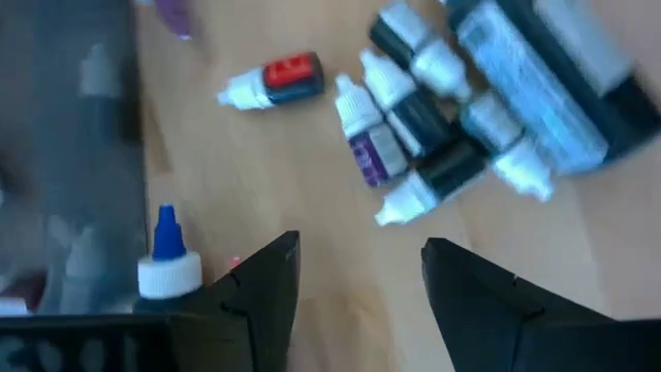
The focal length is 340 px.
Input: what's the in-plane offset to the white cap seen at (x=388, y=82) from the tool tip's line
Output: 12 mm right / 50 mm up.
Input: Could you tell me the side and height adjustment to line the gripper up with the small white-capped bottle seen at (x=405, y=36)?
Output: 18 mm right / 67 mm up.
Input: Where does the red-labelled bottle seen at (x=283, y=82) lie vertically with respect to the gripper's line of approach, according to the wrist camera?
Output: 50 mm up.
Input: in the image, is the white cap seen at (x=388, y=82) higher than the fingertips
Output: Yes.
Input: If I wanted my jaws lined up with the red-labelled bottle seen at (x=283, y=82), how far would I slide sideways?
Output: 31 mm left.
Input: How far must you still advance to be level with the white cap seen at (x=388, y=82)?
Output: 44 mm.
